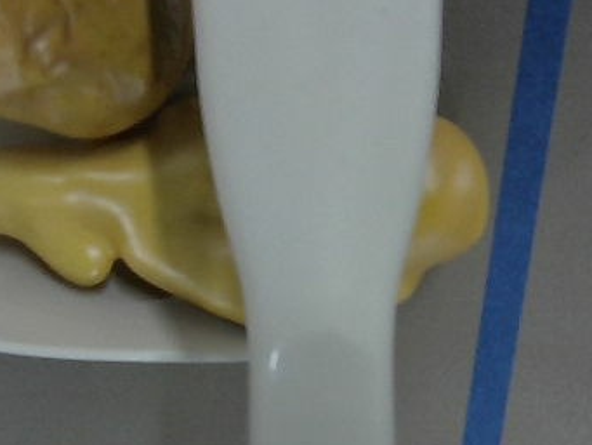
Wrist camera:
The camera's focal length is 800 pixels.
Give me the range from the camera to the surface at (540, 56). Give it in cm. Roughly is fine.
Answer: 19 centimeters.
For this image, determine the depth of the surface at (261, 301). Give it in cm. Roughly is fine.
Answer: 13 centimeters.
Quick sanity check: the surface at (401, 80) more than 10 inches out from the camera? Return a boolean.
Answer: False
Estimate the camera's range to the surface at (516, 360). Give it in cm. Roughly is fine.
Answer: 21 centimeters.
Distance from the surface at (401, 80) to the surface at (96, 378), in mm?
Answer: 145 millimeters.
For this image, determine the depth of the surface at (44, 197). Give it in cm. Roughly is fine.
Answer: 19 centimeters.
